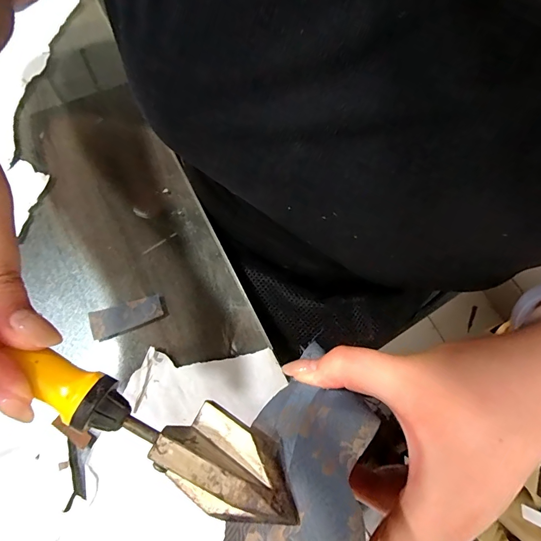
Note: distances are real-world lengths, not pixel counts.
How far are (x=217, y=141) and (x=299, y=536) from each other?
0.199 meters

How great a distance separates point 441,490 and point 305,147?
175mm

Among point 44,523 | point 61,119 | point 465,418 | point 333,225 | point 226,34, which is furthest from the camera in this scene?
point 61,119

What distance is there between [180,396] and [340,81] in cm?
24.5

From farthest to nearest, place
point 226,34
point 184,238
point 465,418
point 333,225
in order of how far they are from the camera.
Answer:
point 184,238
point 333,225
point 226,34
point 465,418

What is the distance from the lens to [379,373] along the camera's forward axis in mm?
180

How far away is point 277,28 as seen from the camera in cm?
17.2

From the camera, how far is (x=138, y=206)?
35.5cm

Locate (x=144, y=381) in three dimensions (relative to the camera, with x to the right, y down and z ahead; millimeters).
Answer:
(-100, 88, 293)

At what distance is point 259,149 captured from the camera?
21.4 centimetres

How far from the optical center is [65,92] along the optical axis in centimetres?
40.4

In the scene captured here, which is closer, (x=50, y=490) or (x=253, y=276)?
(x=50, y=490)

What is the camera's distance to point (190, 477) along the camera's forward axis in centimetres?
13.3

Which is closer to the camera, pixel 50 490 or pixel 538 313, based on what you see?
pixel 538 313

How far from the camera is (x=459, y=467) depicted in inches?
6.24

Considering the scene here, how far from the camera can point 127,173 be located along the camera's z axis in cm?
37.0

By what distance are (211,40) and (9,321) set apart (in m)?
0.161

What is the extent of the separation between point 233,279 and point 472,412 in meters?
0.215

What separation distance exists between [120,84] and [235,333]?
0.981 ft

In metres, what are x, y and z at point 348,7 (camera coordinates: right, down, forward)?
(0.033, -0.110, 0.155)

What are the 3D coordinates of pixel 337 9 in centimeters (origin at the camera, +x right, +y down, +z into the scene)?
(2.9, -11.1, 15.7)

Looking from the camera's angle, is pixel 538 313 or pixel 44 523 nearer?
pixel 538 313

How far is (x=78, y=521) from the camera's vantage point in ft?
0.849
